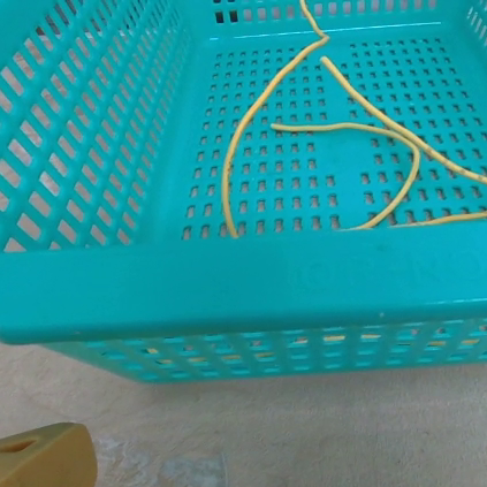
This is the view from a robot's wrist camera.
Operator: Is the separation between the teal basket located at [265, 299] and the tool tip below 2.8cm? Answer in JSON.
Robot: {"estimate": false}
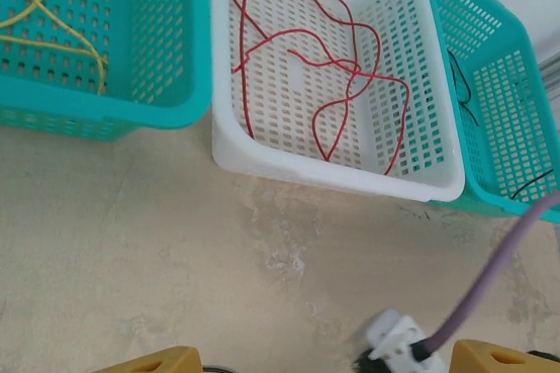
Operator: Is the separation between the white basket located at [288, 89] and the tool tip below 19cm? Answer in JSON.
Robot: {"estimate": false}
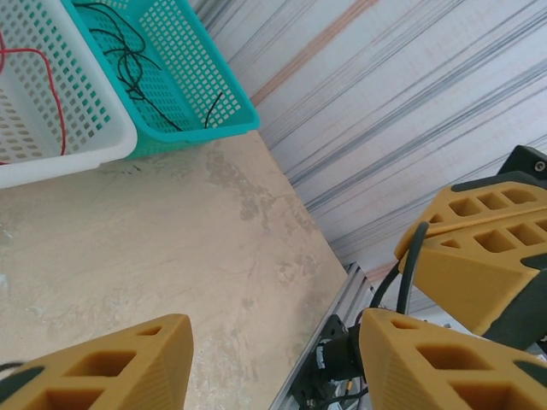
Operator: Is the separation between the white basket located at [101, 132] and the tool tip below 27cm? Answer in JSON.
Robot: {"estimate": false}
